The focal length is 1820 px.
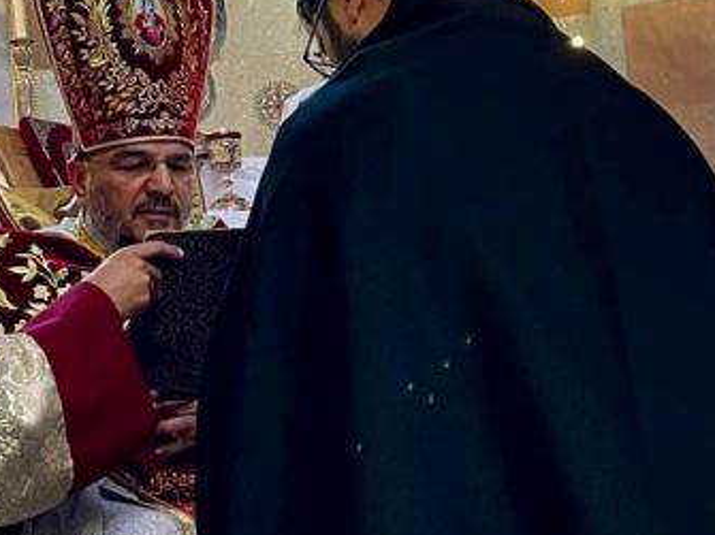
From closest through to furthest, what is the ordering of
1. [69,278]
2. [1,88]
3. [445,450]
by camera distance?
1. [445,450]
2. [69,278]
3. [1,88]

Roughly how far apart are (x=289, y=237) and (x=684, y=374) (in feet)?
1.59

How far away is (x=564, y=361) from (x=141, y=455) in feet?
6.00

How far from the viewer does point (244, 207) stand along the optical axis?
4.95 m

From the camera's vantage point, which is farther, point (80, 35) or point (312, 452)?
point (80, 35)

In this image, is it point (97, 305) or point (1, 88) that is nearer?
point (97, 305)

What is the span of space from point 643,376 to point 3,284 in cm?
191

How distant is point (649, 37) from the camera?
8.04 meters

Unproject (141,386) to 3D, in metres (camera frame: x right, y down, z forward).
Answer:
(-0.39, 0.22, 3.33)

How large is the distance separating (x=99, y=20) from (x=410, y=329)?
8.23ft

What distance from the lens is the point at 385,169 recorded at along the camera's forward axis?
2.17 meters

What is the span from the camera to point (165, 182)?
426 cm

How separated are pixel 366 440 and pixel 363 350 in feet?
0.33

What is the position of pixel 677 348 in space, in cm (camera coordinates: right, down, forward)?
(37, 9, 219)

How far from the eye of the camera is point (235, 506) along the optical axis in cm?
214

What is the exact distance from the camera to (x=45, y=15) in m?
4.46

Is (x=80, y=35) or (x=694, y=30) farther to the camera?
(x=694, y=30)

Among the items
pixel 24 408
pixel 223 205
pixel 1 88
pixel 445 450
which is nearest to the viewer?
pixel 445 450

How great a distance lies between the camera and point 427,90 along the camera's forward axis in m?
2.23

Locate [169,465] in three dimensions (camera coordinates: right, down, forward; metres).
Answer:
(-0.39, 0.42, 3.82)

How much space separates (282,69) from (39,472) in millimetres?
5193

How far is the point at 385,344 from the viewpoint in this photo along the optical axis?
6.89 ft

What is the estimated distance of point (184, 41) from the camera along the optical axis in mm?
4524
